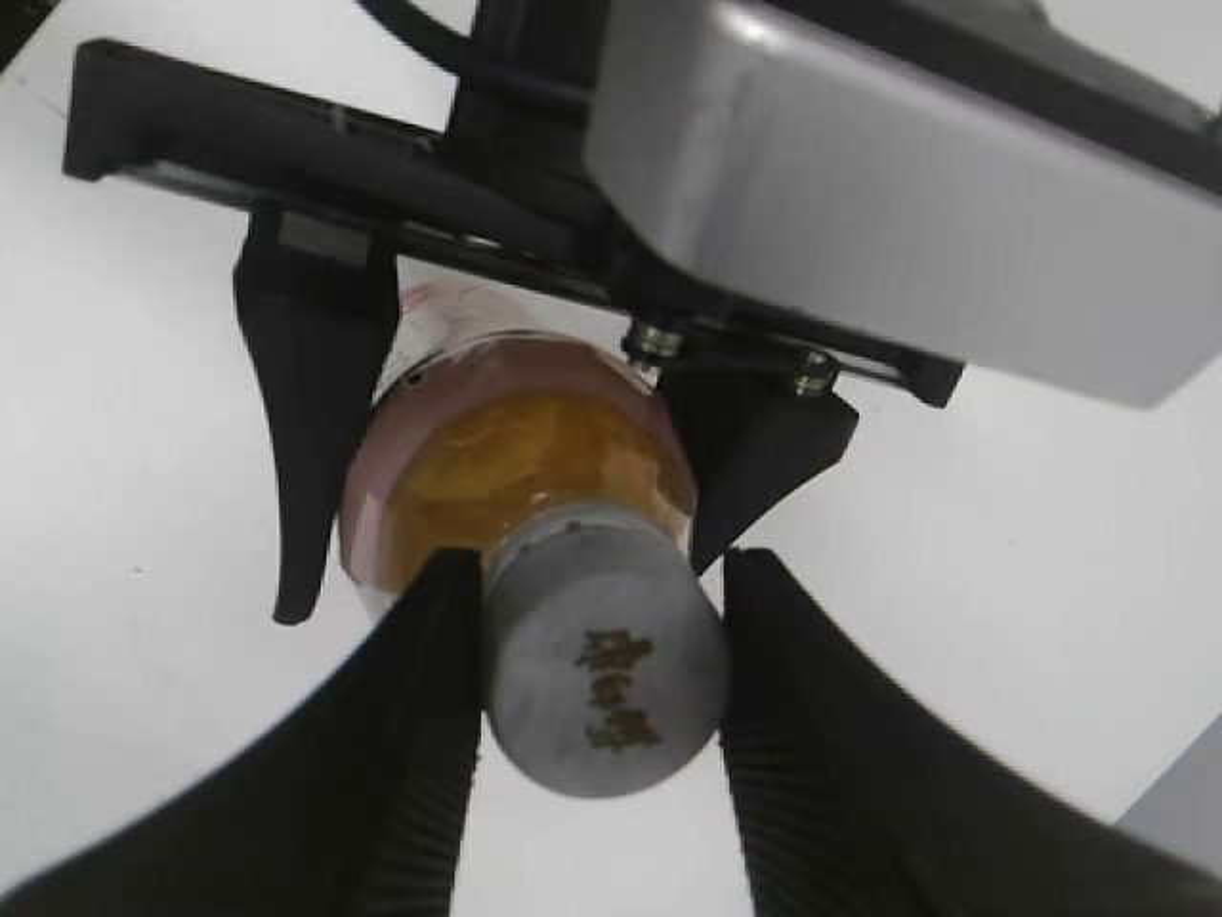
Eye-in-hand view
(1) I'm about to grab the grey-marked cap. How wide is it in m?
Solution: 0.027 meters.
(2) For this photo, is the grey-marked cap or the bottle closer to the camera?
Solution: The grey-marked cap.
